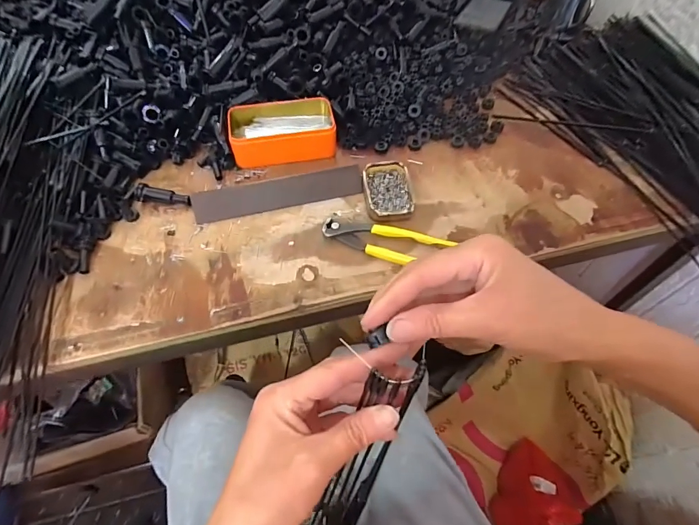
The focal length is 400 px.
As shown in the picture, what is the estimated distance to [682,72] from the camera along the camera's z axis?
56.3 cm

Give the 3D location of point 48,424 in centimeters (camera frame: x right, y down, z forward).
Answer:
(-65.2, 35.1, 86.9)

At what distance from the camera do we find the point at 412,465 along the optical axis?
416 mm

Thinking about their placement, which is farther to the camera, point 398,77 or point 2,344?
point 398,77

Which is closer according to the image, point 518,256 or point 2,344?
point 518,256

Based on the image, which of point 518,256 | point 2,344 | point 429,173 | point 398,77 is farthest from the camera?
point 398,77

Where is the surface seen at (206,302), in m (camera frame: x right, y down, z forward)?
(-0.159, 0.045, 0.447)

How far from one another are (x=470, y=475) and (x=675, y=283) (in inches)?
25.13

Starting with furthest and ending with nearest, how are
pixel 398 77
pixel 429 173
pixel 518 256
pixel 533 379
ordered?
pixel 533 379
pixel 398 77
pixel 429 173
pixel 518 256

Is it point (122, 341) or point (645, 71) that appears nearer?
point (122, 341)

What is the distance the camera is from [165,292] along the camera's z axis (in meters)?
0.454

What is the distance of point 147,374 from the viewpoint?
0.936m

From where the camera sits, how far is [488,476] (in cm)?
98.7

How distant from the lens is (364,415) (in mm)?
246

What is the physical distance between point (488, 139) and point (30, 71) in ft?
2.065

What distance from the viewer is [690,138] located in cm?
50.9

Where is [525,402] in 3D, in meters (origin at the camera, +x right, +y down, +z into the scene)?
(0.433, 0.345, 0.990)

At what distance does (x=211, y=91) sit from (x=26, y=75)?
23.2 centimetres

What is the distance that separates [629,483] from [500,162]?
795 millimetres

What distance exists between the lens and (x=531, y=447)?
95.2 cm

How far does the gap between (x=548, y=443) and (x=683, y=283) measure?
503mm

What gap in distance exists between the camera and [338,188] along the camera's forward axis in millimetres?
533

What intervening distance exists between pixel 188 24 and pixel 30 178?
1.082 ft
